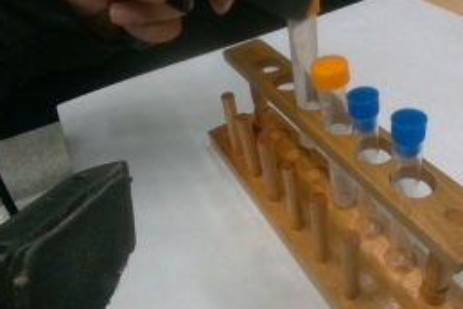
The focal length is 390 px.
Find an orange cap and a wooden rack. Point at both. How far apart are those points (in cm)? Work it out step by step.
Orange cap: pixel (329, 69), depth ≈ 20.8 cm
Wooden rack: pixel (399, 308), depth ≈ 22.1 cm
Difference across the image ≈ 13.9 cm
Depth difference = 22.1 - 20.8 = 1.3 cm
Straight-line distance = √(difference across the image² + depth difference²) = √(13.9² + 1.3²) = 14.0 cm
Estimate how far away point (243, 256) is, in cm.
27.5
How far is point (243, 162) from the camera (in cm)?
32.3
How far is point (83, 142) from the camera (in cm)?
38.9
